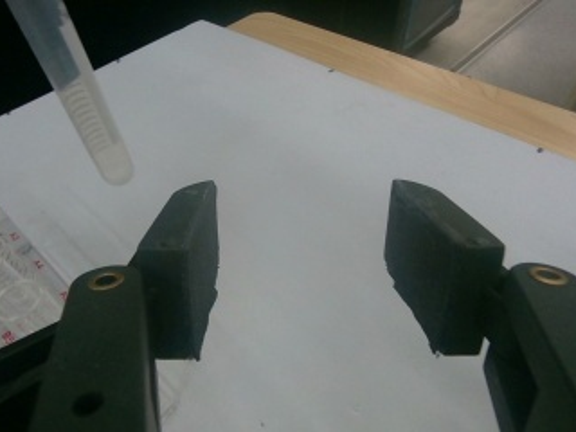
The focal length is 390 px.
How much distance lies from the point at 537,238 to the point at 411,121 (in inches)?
5.43

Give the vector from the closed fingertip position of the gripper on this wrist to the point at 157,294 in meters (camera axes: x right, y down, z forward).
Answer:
(-0.030, 0.008, -0.038)

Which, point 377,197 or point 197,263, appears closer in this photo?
point 197,263

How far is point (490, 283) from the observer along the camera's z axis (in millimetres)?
76

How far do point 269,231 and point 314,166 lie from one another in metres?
0.072

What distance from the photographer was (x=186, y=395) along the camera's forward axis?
0.197 metres

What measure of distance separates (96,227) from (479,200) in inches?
10.62

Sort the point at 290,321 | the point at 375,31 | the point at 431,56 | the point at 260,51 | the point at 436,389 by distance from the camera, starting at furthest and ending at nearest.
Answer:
the point at 431,56, the point at 375,31, the point at 260,51, the point at 290,321, the point at 436,389

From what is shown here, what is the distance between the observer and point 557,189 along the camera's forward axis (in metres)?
0.283

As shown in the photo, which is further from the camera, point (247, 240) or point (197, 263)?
point (247, 240)

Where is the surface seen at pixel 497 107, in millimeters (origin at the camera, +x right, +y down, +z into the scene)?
(202, -105, 383)

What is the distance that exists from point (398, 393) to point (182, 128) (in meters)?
0.264

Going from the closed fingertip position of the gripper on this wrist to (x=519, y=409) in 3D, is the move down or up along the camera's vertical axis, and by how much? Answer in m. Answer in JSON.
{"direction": "down", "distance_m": 0.025}

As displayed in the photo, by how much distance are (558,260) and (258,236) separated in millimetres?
188

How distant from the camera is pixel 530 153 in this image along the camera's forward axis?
308 mm

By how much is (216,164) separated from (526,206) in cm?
22.6

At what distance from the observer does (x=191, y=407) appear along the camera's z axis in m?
0.194

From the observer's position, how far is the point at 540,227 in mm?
261

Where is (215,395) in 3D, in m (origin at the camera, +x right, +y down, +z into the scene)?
(-0.037, 0.091, 0.197)

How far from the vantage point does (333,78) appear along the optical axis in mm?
386

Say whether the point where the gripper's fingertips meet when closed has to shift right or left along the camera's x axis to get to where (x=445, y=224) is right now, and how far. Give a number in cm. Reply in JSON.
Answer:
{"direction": "right", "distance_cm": 2.7}

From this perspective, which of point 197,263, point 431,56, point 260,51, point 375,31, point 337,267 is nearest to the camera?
point 197,263

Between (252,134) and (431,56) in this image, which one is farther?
(431,56)

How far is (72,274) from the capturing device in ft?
0.804

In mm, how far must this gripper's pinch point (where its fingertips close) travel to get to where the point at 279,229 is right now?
154

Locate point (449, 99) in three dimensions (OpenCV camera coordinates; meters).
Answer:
(0.160, -0.115, 0.393)

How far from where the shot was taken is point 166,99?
37.0cm
